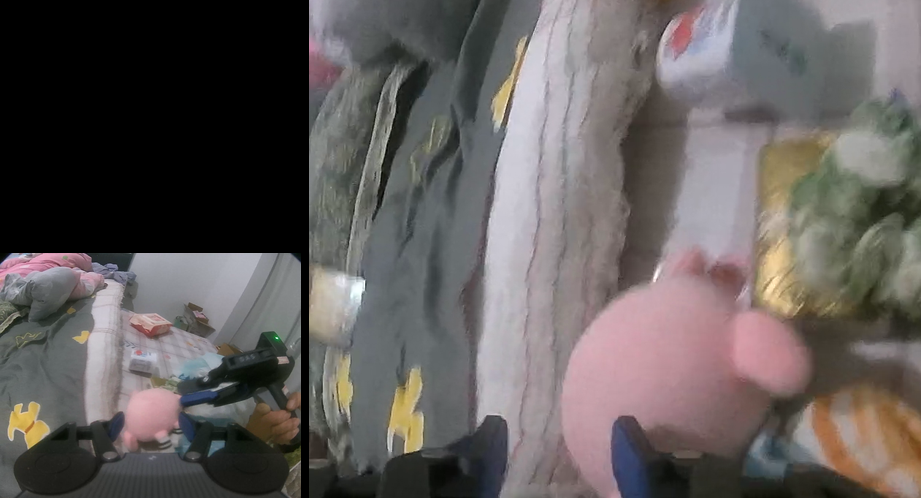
Operator: Find the depth of point <359, 400>. Tell me briefly.
Robot: Around 45.5 cm.
Operator: Tell me the distance from the viewpoint to point <872, 431>. Answer in a sentence.
Robot: It's roughly 15.1 cm from the lens.
Operator: Between point <590, 142> and point <818, 41>, how far is it? Tell me briefly.
Robot: approx 13.6 cm
Operator: depth check: point <590, 142> beyond point <754, 99>? Return a boolean.
Robot: True
Operator: Can you tell me whether point <818, 41> or point <712, 129> is closer to the camera? Tell me briefly.
Robot: Looks like point <818, 41>.
Operator: How far from the camera would you say point <883, 262> is? Tell me briefly.
Robot: Close to 16.9 cm.
